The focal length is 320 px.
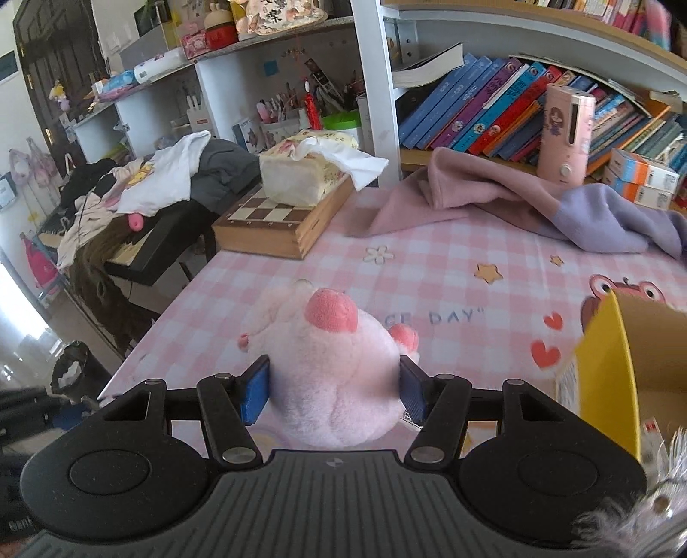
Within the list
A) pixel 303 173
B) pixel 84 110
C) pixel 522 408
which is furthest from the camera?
pixel 84 110

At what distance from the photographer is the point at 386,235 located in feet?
1.44

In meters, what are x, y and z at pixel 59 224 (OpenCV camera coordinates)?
(-0.753, -0.170, 0.637)

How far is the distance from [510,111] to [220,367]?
575 millimetres

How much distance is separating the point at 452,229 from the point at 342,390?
37.2 centimetres

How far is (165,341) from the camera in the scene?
1.177 ft

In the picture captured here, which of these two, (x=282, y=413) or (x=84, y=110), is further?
(x=84, y=110)

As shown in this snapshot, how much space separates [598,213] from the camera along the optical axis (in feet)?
1.04

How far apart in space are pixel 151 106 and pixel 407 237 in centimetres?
95.6

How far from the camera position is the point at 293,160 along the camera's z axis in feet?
1.25

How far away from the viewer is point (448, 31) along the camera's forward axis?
491mm

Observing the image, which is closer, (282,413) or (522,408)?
(522,408)

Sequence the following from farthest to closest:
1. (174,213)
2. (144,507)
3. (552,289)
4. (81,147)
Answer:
(81,147)
(174,213)
(552,289)
(144,507)

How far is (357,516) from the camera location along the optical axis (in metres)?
0.04

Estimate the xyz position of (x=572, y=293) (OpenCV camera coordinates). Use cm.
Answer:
(28.9, 0.9, 30.6)

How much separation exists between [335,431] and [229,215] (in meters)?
0.41

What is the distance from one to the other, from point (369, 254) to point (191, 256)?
2.879 ft

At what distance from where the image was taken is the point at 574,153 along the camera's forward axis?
34.7cm

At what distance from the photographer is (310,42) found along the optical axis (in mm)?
646

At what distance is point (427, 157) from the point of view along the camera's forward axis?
524 millimetres

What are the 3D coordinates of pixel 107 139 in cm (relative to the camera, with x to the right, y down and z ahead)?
(-91.5, -59.5, 97.3)

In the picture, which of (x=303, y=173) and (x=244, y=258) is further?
(x=244, y=258)

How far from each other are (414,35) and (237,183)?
1.685 ft
